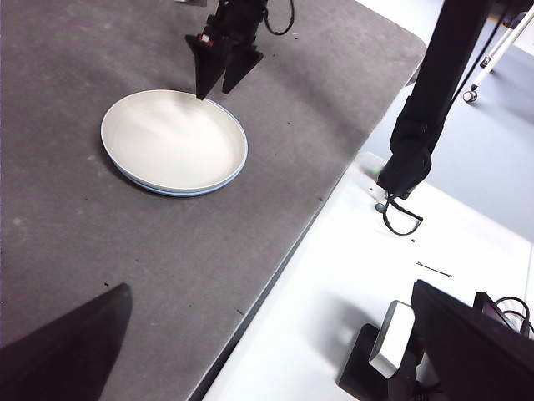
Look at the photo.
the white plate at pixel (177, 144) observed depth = 574 mm
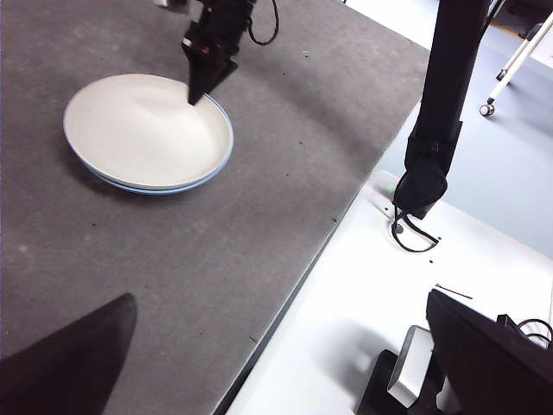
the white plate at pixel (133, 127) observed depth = 547 mm
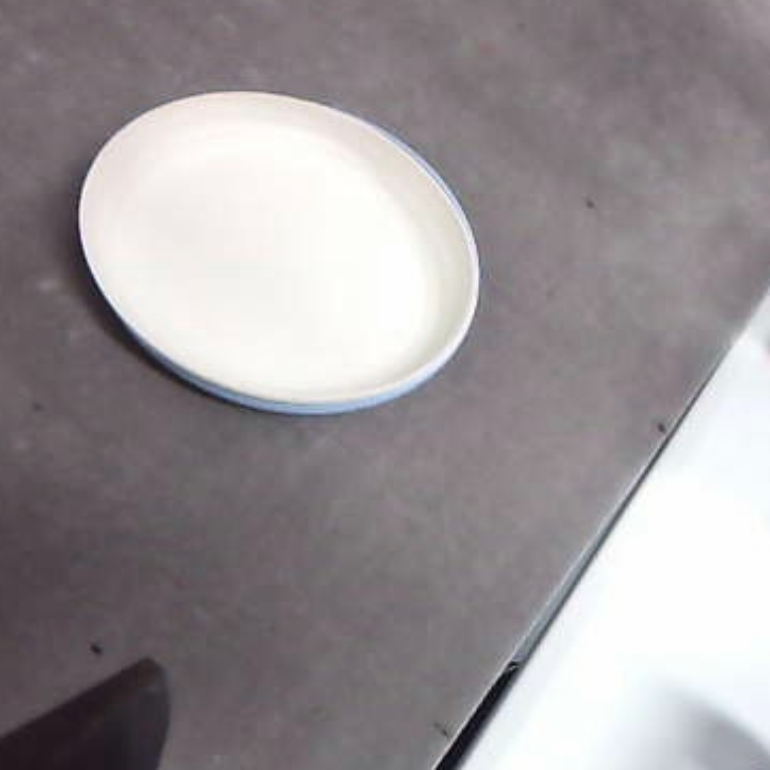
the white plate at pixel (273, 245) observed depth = 533 mm
